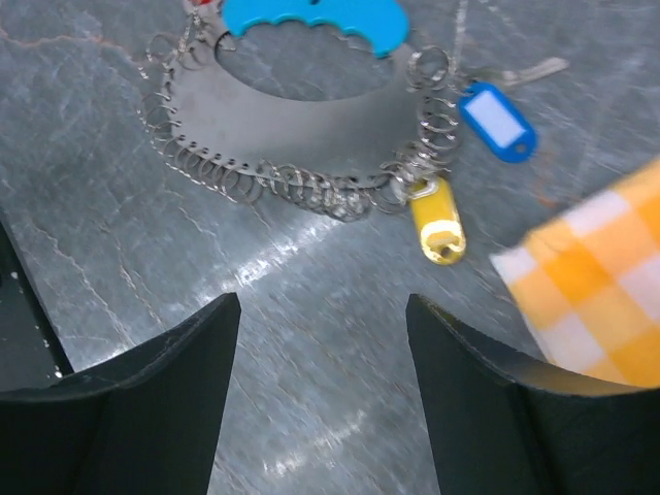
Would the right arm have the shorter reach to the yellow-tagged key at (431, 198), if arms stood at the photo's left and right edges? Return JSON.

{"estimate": "yes"}

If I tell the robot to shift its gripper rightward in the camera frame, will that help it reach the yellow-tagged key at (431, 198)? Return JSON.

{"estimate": "yes"}

